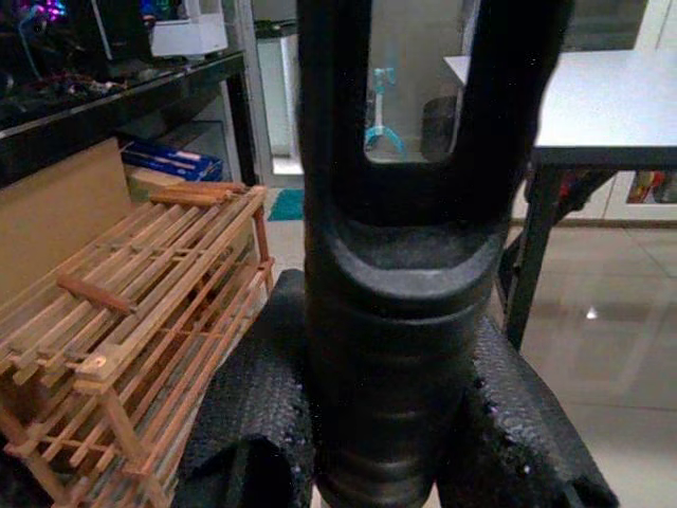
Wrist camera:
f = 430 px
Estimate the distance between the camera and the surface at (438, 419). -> 6 cm.
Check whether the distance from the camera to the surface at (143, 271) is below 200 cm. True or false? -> True.
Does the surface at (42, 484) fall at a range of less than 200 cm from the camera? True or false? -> True.
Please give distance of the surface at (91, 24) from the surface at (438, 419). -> 111 cm.
